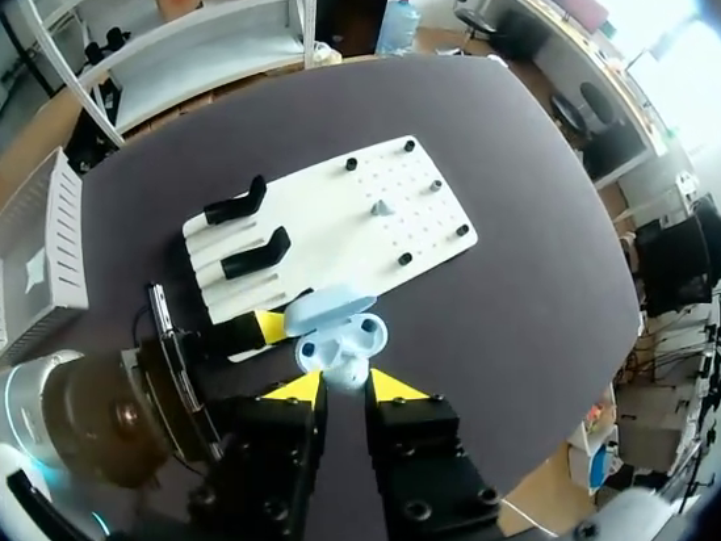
farther from viewpoint the case at (340, 340) vs the white board at (357, 209): The white board
nearer to lens (the point at (357, 145) / the point at (256, 339)): The point at (256, 339)
range to the point at (423, 292): 287 mm
the point at (145, 372) or the point at (195, 118) farther away: The point at (195, 118)
